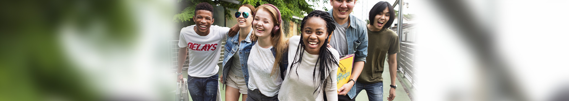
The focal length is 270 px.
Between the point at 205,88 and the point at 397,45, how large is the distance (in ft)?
4.66

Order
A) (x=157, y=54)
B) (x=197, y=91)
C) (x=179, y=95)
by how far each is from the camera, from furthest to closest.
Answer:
(x=197, y=91), (x=179, y=95), (x=157, y=54)

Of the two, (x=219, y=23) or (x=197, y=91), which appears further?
(x=197, y=91)

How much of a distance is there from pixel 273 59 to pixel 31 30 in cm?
101

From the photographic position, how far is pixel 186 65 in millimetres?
1655

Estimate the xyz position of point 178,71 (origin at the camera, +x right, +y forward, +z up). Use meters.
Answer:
(-0.59, 1.55, -0.12)

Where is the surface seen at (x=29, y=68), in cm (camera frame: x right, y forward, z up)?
(-52, 58, -4)

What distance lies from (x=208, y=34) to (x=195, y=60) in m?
0.24

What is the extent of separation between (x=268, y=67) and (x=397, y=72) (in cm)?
64

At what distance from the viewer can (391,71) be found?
1311 mm

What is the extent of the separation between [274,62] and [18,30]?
1013mm

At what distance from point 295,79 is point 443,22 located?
80 centimetres

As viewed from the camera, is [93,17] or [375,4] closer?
[93,17]

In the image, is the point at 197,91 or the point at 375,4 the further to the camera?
the point at 197,91

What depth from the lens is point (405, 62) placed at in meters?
1.05

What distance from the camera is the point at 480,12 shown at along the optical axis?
1.62 ft

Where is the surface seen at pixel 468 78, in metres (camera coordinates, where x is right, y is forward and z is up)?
(0.37, 0.55, -0.06)

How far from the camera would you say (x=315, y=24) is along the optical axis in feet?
3.98

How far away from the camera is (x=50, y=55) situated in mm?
573

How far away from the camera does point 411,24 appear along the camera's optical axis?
748 millimetres

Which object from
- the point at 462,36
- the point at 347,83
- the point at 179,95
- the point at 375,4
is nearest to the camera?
the point at 462,36

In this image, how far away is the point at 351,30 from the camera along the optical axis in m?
1.28

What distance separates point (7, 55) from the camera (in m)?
0.57
